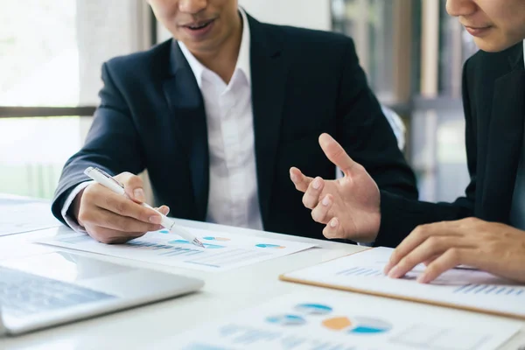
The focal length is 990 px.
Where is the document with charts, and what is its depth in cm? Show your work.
Location: (187, 251)
Opposite edges: (40, 241), (311, 246)
Size in pixels = √((311 − 40)² + (246 − 241)²) = 271 px
Physical size ≈ 26.7 cm
Distance from the camera = focal length × physical size / size in pixels = 990 × 26.7 / 271 = 97.5 cm
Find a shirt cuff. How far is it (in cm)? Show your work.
Location: (68, 204)
Opposite edges: (71, 227), (78, 185)
Size in pixels = √((78 − 71)² + (227 − 185)²) = 43 px
Physical size ≈ 4.7 cm
Distance from the camera = focal length × physical size / size in pixels = 990 × 4.7 / 43 = 108.2 cm
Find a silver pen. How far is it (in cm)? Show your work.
Location: (120, 190)
Opposite edges: (87, 168), (205, 247)
Size in pixels = √((205 − 87)² + (247 − 168)²) = 142 px
Physical size ≈ 14.6 cm
Distance from the camera = focal length × physical size / size in pixels = 990 × 14.6 / 142 = 101.8 cm
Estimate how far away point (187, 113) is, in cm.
130.7
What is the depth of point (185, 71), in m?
1.33
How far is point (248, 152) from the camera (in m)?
1.32
